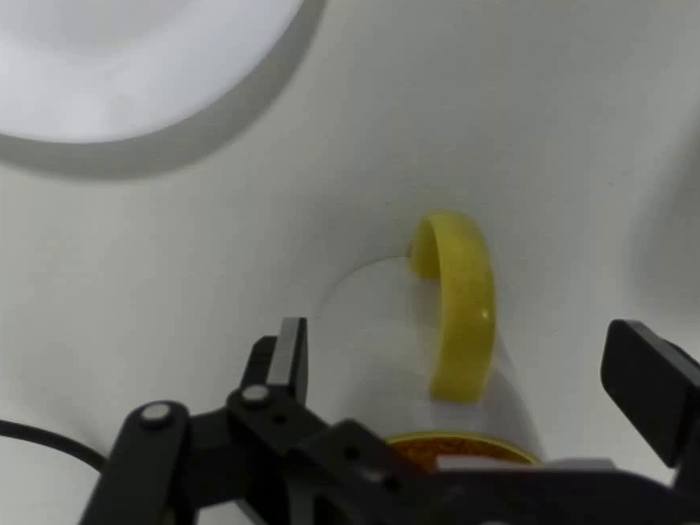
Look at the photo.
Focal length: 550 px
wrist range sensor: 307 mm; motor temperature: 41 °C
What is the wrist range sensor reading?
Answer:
The wrist range sensor reads 307 mm.
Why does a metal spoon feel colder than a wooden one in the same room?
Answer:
Metal conducts heat away from your hand faster than wood does.
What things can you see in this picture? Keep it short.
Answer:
A mug, a white plate, a black gripper and a cable
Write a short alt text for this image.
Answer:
A black robot gripper reaches around a mug on a pale surface, with a round white dish nearby.
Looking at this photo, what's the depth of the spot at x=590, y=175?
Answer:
21.0 cm
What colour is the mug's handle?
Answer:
Yellow
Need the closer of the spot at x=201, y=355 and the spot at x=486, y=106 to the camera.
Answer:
The spot at x=486, y=106
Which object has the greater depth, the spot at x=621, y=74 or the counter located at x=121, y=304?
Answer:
The counter located at x=121, y=304
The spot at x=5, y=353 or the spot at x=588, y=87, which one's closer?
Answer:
The spot at x=588, y=87
